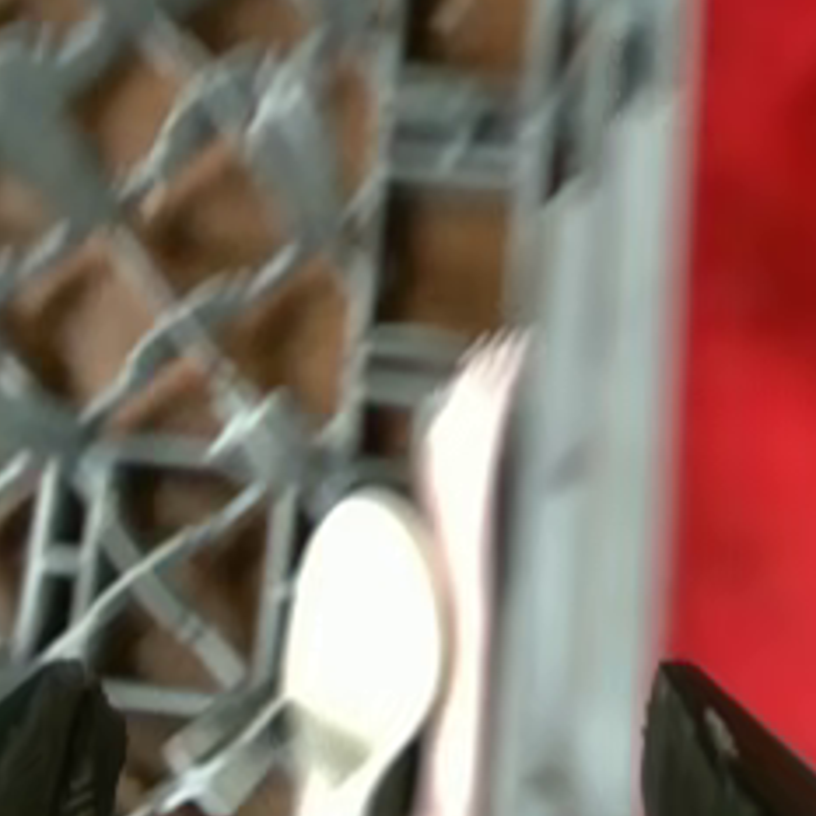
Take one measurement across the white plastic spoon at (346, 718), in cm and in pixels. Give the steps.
True size ≈ 2.7 cm
Endpoints: (287, 714), (420, 724)
Size in the image = √((420 - 287)² + (724 - 714)²) = 133 px
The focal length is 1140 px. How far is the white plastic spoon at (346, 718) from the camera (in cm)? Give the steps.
Depth = focal length · true size / size in the image = 1140 · 2.7 / 133 = 23.1 cm
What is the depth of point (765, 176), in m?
0.268
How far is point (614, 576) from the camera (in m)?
0.157
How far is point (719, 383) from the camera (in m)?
0.259
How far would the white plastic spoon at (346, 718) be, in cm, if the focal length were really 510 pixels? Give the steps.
Depth = focal length · true size / size in the image = 510 · 2.7 / 133 = 10.4 cm
